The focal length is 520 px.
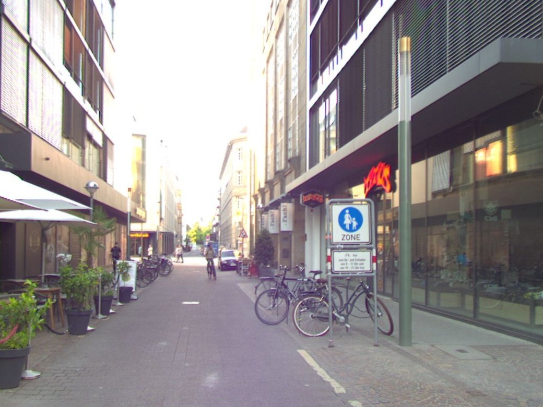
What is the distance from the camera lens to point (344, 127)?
18202mm

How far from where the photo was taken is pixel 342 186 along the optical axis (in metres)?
19.0

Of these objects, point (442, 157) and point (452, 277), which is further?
point (442, 157)

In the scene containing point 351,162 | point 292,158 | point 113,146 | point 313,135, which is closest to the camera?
point 351,162

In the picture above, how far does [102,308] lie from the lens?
37.5 ft

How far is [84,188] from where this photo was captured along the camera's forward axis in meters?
16.9

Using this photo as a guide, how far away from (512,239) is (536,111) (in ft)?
12.7

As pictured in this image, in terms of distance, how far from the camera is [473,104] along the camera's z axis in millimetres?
9592

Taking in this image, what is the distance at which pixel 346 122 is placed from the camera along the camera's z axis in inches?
714

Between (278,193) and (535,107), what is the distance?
22.9 metres

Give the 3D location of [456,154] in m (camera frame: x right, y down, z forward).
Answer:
(4.64, -1.19, 13.87)

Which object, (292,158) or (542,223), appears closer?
(542,223)

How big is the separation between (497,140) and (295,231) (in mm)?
15358

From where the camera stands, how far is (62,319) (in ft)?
34.8

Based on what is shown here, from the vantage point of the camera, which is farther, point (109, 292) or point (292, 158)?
point (292, 158)

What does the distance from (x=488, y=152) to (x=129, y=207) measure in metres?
18.6

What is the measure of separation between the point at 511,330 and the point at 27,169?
12.5 meters

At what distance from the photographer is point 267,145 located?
4140 centimetres

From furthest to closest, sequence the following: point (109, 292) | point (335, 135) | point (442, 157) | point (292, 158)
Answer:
point (292, 158)
point (335, 135)
point (442, 157)
point (109, 292)

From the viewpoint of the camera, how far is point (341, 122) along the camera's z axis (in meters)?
18.8

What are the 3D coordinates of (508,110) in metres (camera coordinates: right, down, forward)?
(4.14, -1.58, 9.77)

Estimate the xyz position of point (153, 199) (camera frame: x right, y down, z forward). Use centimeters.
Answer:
(-1635, -50, 7052)

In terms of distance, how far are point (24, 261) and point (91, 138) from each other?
38.6ft
